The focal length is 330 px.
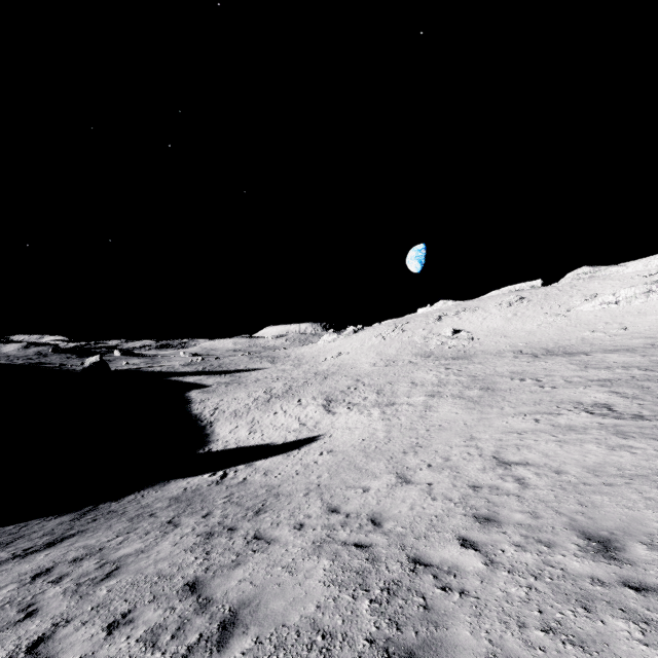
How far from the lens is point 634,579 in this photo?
169 inches

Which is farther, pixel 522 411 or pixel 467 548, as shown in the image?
pixel 522 411

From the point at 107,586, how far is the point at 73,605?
624 mm

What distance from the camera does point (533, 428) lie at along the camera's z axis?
13.8m

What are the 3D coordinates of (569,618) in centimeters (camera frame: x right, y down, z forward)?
(280, 337, 384)

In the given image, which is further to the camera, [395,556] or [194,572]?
[194,572]

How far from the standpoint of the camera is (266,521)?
30.2 ft

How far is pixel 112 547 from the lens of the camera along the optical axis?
28.6 ft

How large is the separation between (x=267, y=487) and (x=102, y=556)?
617cm

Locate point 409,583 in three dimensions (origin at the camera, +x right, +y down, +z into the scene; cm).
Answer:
(123, 387, 500)

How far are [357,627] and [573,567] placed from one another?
326 cm

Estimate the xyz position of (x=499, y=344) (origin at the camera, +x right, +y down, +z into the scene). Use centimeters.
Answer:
(2297, 215, 4441)

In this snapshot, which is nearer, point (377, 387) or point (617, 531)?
point (617, 531)

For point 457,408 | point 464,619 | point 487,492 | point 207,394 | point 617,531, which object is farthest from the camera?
point 207,394

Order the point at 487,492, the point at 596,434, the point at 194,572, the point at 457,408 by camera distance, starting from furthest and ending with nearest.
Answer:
the point at 457,408 > the point at 596,434 > the point at 487,492 > the point at 194,572

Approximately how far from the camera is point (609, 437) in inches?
423

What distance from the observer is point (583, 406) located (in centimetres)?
1551

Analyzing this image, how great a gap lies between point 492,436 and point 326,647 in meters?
12.1

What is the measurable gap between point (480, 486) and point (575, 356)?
28.8 m

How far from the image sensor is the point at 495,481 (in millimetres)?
9047

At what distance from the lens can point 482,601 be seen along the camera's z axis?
436 centimetres

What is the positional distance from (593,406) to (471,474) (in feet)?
30.9

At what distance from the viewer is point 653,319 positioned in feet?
119
